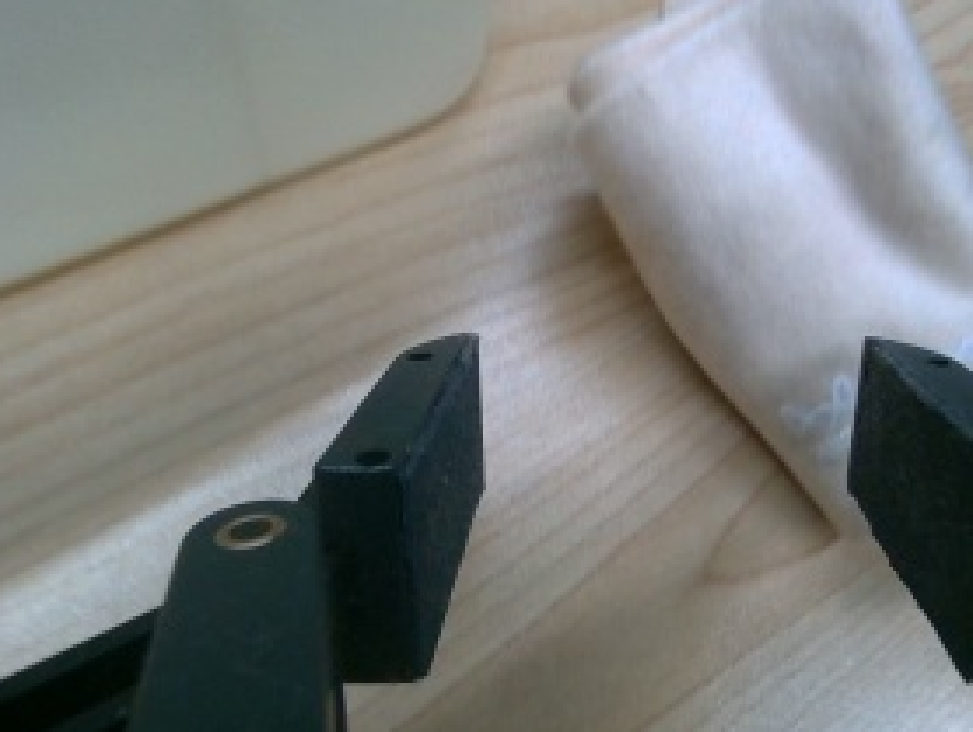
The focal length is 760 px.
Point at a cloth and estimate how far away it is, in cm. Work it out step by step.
Location: (796, 194)
Edges: (667, 319), (963, 153)
Span in the image = √((963 − 667)² + (319 − 153)²) = 339 px
Physical span ≈ 5.0 cm
Distance from the camera = focal length × physical span / span in the image = 760 × 5.0 / 339 = 11.2 cm
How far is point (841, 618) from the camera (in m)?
0.12
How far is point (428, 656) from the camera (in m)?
0.07
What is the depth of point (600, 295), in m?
0.14
